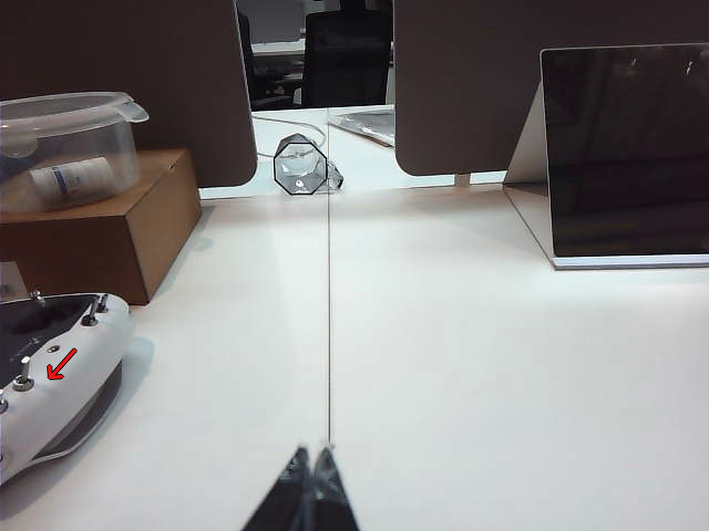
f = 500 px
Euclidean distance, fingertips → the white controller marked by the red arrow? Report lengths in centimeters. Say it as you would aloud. twenty-seven centimetres
